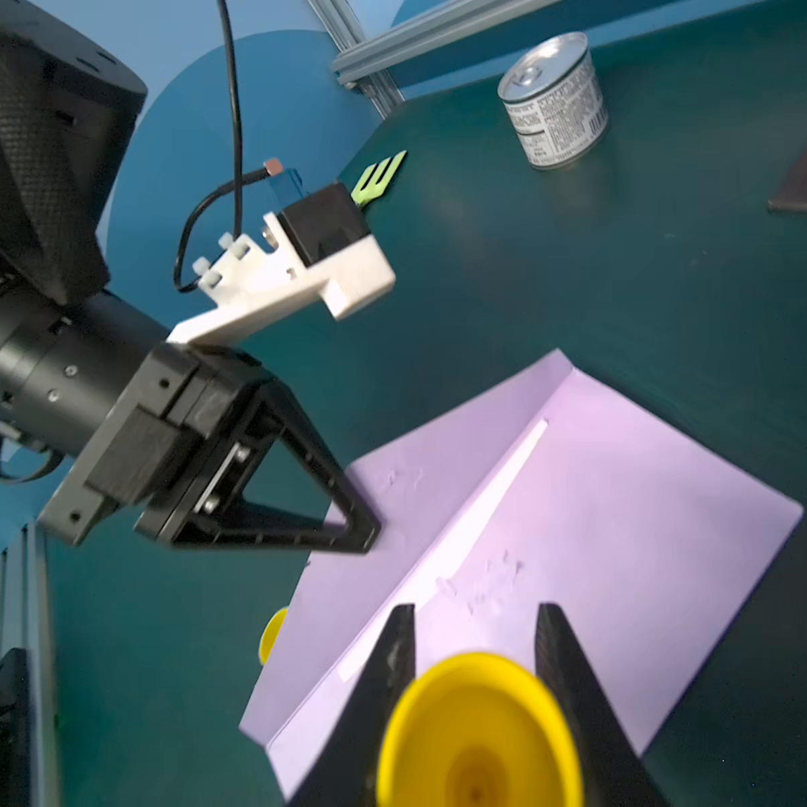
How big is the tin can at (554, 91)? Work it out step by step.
Physical size ≈ 9.3 cm
Edges: (534, 48), (582, 153)
Apparent size = √((582 − 534)² + (153 − 48)²) = 115 px
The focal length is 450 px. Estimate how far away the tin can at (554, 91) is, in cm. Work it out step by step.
Distance = focal length × physical size / apparent size = 450 × 9.3 / 115 = 36.4 cm
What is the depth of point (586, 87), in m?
0.349
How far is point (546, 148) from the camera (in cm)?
37.7
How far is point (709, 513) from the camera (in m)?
0.188
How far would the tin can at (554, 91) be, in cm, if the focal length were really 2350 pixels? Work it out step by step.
Distance = focal length × physical size / apparent size = 2350 × 9.3 / 115 = 190.0 cm
